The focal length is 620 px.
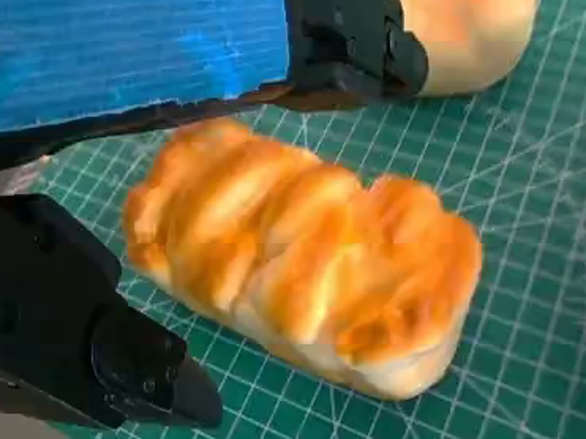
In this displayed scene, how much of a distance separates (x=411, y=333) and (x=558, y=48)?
14.5 centimetres

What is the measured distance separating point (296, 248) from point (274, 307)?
0.67 inches

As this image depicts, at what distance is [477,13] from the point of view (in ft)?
0.680

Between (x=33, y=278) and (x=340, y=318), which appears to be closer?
(x=33, y=278)

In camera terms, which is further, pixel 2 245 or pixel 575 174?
pixel 575 174

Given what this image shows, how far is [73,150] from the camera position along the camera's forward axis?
25.8 centimetres

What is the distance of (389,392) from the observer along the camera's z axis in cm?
17.2

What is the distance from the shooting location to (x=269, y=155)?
187 millimetres

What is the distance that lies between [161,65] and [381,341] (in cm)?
10.9

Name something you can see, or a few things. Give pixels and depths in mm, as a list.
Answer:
- long bread [307, 258]: 169 mm

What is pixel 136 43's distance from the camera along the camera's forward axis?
0.066 m

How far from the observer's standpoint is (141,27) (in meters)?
0.066

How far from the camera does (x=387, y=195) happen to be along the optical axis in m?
0.177

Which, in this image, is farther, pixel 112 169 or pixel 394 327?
pixel 112 169

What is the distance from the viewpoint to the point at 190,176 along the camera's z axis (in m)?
0.191

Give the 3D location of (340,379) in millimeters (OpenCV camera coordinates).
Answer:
(14, 46, 180)

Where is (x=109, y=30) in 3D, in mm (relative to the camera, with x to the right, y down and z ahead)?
(-19, -20, 63)
